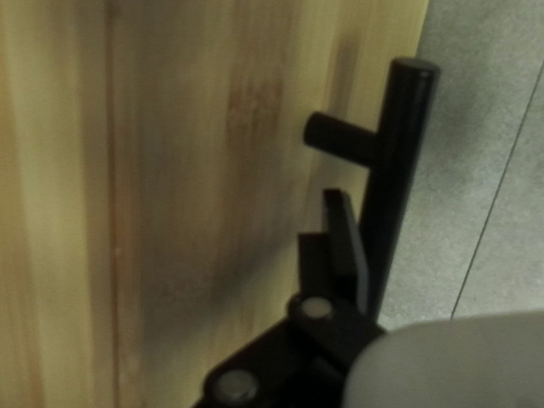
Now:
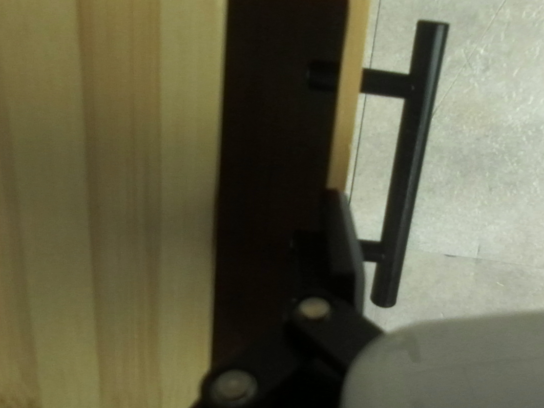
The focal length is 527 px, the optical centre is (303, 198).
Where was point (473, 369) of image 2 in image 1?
on the gripper
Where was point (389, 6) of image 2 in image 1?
out of view
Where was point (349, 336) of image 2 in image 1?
on the gripper
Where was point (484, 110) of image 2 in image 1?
out of view
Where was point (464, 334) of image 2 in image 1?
on the gripper
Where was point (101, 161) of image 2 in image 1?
out of view
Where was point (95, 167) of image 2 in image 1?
out of view
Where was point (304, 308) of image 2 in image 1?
on the gripper
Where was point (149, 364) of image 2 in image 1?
out of view
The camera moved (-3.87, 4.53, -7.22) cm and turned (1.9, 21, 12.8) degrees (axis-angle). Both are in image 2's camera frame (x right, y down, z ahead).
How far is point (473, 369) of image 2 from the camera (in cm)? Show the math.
Match in image 1: it moves with the camera, so can't triangulate
Estimated depth ≈ 7.4 cm
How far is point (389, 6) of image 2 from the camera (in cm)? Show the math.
Match in image 1: out of view, so can't triangulate
Estimated depth ≈ 28.0 cm
